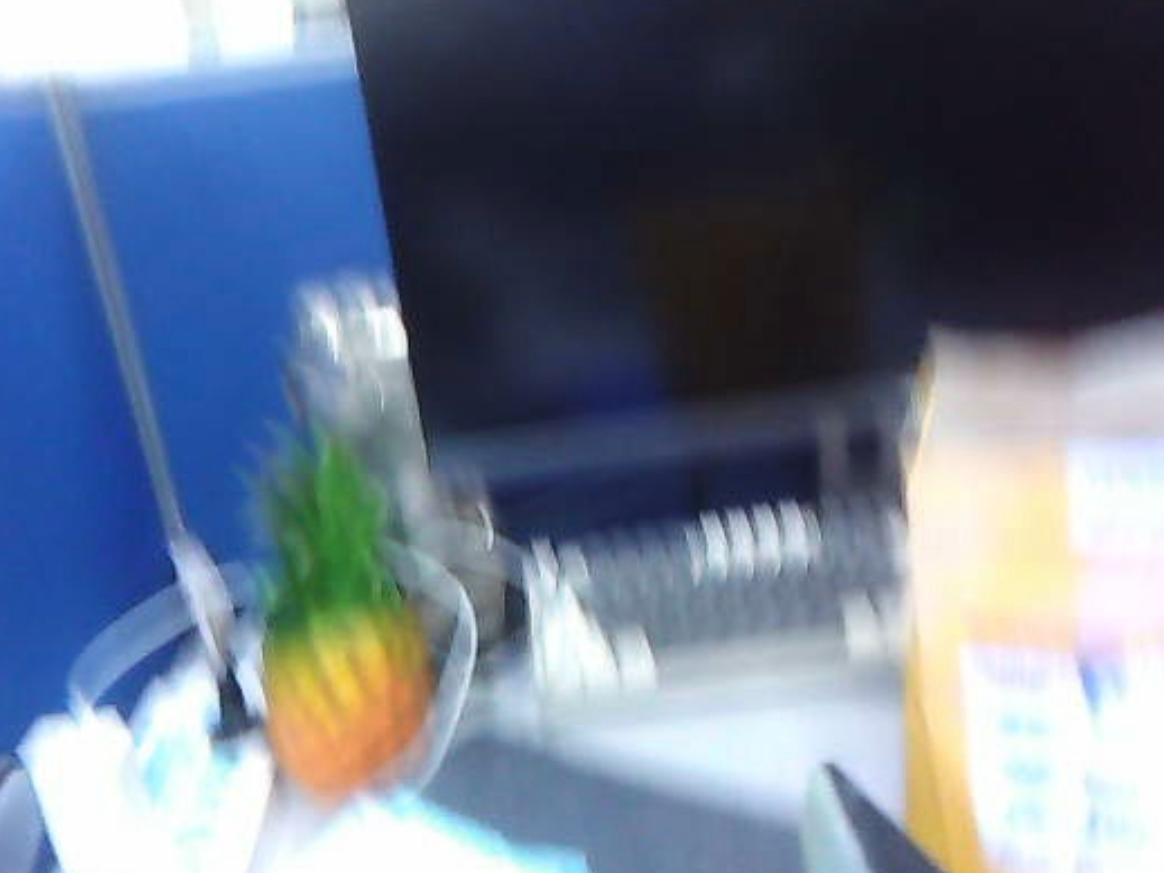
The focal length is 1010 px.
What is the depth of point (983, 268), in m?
0.61
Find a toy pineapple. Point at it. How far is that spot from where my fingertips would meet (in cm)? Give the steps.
Where the fingertips would meet: at (412, 776), depth: about 9.5 cm
Toy pineapple: at (346, 651), depth: about 56.8 cm
Ahead = object depth - fingertip depth = 56.8 - 9.5 = 47.3 cm
Right of the fingertips: about -8.3 cm
Down from the fingertips: about 12.0 cm
Total distance = sqrt(ahead^2 + right^2 + down^2) = sqrt(47.3^2 + (-8.3)^2 + 12.0^2) = 49.5 cm
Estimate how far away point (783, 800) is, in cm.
54.3
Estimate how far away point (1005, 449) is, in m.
0.31
